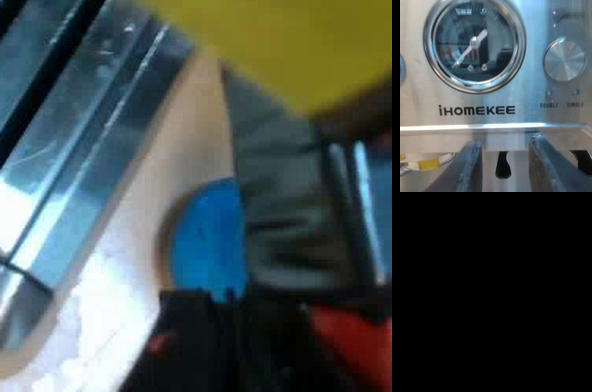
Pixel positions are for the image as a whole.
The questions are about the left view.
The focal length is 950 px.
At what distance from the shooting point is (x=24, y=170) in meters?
0.214

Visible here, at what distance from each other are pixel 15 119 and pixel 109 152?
2.4 cm

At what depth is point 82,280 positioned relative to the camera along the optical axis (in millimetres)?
273

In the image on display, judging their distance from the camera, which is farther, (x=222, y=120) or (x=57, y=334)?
(x=222, y=120)

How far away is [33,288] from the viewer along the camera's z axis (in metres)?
0.212

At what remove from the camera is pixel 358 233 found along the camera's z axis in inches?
3.67

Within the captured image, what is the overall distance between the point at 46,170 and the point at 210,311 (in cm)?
11.3

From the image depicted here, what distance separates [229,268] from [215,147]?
44mm

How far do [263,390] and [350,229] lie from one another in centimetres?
1.8

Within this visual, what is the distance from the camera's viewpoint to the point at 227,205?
277mm

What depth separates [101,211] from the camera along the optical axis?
8.80 inches

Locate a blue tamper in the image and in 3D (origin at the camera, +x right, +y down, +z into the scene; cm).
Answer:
(207, 229), at (0.3, 1.0, 27.4)

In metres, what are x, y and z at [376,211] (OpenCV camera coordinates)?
(0.018, 0.002, 0.094)

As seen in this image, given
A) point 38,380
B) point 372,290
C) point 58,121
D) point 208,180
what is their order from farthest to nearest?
point 208,180, point 38,380, point 58,121, point 372,290

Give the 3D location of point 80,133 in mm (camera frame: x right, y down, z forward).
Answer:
(-27, -15, 221)

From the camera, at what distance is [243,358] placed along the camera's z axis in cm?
9.9

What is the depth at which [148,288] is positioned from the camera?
0.281 m

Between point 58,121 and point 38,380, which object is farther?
point 38,380
